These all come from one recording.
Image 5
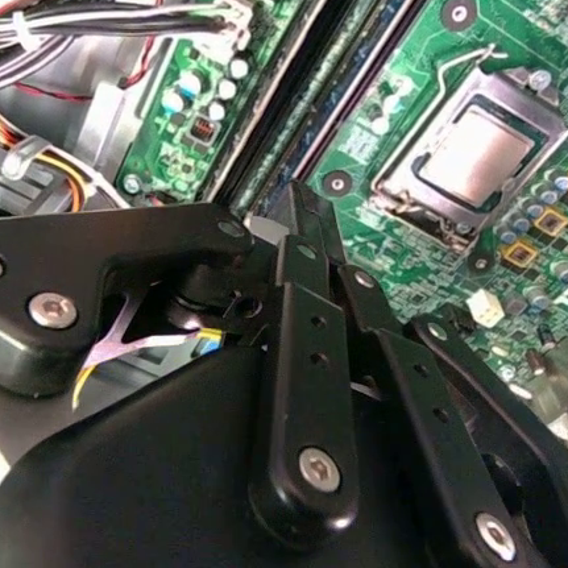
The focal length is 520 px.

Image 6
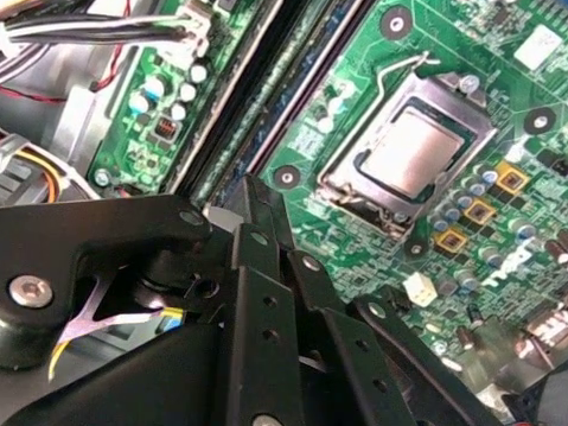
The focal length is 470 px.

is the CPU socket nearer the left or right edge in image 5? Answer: right
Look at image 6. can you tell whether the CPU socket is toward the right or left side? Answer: right
